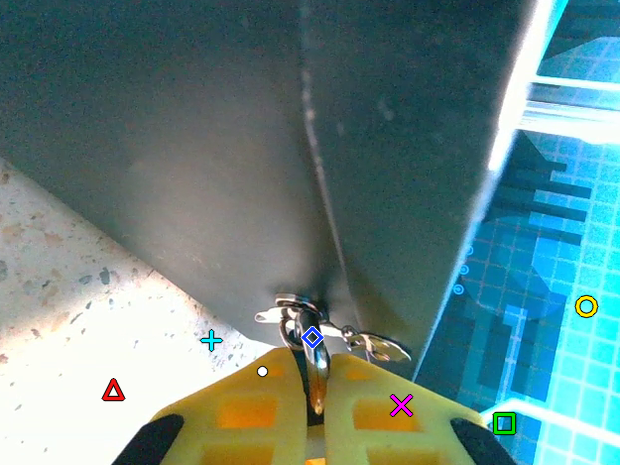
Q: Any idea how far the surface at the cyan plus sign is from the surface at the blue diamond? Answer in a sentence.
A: Measured in 3D, the distance from the surface at the cyan plus sign to the surface at the blue diamond is 9.6 centimeters.
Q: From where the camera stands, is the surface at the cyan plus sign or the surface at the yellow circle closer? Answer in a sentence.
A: Of the surface at the cyan plus sign and the surface at the yellow circle, the lower depth value goes to the surface at the cyan plus sign.
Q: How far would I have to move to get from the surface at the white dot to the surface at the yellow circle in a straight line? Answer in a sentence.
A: The surface at the white dot and the surface at the yellow circle sit about 72.3 centimeters from each other.
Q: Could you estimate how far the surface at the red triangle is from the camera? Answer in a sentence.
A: In camera coordinates, the surface at the red triangle has a depth of 11.6 centimeters.
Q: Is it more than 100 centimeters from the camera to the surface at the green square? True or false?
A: false
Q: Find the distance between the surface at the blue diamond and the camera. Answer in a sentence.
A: From where the picture was taken, the surface at the blue diamond is about 8.2 centimeters away.
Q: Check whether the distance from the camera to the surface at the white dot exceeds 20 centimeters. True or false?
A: false
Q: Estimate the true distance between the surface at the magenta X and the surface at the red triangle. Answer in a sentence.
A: The distance of the surface at the magenta X from the surface at the red triangle is about 9.1 centimeters.
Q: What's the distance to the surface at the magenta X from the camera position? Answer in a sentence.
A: The camera is separated from the surface at the magenta X by 6.9 centimeters.
